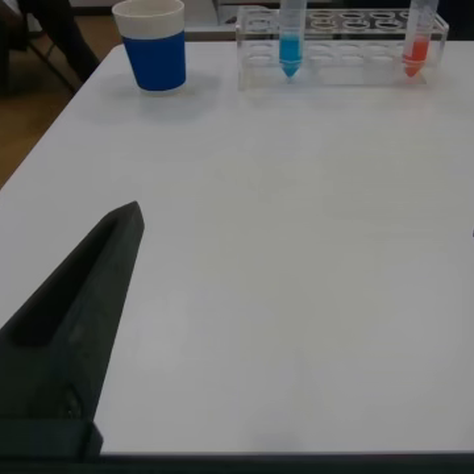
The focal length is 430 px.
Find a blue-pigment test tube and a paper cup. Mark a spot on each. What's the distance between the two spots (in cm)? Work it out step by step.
Blue-pigment test tube: at (295, 38), depth ≈ 47.5 cm
Paper cup: at (149, 19), depth ≈ 43.5 cm
Offset in the image plane ≈ 15.3 cm
Depth offset = 47.5 − 43.5 = 4.0 cm
Distance = √(offset in the image plane² + depth offset²) = √(15.3² + 4.0²) = 15.8 cm
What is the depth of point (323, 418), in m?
0.23
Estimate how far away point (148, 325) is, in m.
0.27
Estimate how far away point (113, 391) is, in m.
0.24
